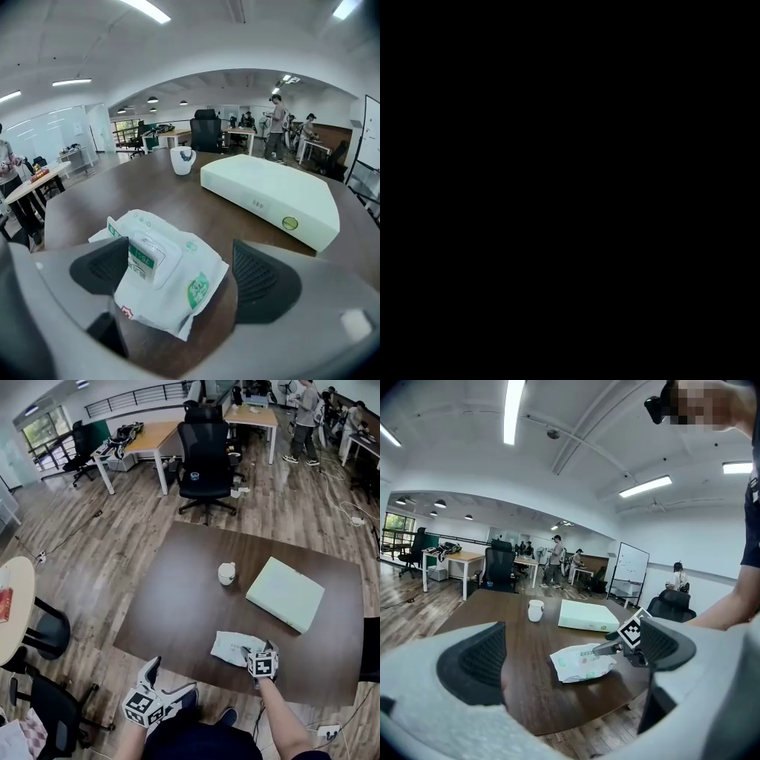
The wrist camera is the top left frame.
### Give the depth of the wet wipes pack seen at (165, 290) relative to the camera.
0.10 meters

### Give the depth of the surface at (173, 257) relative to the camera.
0.13 meters

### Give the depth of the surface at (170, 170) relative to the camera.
0.47 meters

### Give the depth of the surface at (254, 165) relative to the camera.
0.31 meters

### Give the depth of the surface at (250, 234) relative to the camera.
0.20 meters

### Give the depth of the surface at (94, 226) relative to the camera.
0.21 meters

